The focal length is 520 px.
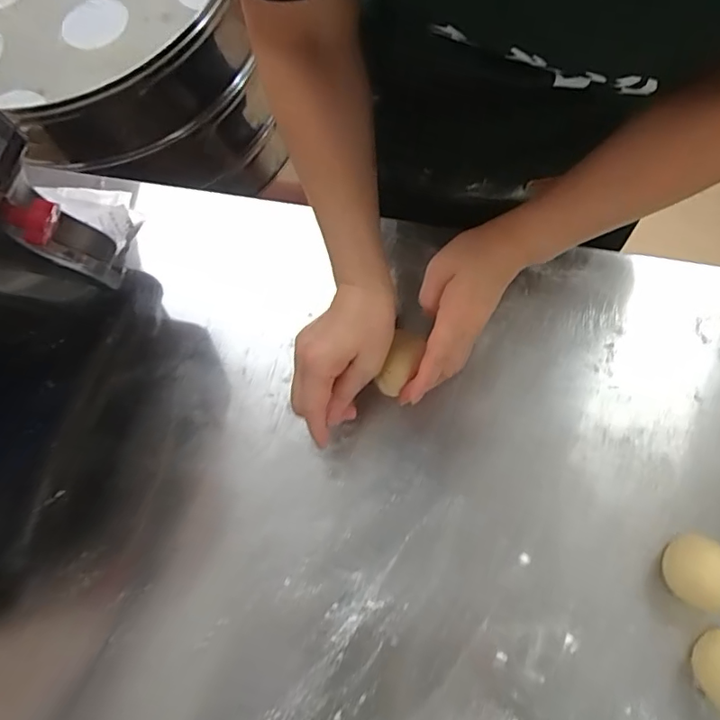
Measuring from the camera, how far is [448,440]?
45.4 centimetres

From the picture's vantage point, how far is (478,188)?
46.7 cm

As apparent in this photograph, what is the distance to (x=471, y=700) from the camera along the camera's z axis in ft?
1.344

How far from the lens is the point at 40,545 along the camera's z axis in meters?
0.628

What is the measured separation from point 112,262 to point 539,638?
487 mm

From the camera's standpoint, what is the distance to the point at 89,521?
2.187 feet

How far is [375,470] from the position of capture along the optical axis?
456 millimetres

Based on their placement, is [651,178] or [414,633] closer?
[651,178]

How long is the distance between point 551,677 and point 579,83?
42.9 centimetres

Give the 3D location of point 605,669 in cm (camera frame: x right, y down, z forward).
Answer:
(18.6, 22.6, 40.1)

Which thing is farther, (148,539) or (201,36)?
(148,539)

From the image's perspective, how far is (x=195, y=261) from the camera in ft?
2.254

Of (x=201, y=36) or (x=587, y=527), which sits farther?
(x=201, y=36)

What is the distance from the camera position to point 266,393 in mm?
486

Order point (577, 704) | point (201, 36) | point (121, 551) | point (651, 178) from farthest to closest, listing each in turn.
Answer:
point (121, 551) → point (201, 36) → point (577, 704) → point (651, 178)

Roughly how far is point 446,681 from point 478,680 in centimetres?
2.4

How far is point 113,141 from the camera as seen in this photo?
70.6 centimetres

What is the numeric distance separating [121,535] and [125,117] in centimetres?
54.0

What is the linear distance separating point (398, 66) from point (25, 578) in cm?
54.3

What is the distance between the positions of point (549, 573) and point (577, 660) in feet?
0.196

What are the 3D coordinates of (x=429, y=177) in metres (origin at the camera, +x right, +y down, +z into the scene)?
(0.069, -0.179, 0.473)

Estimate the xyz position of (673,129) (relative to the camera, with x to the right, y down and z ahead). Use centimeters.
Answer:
(20.7, -15.2, 30.0)

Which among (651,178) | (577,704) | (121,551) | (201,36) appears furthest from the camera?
(121,551)
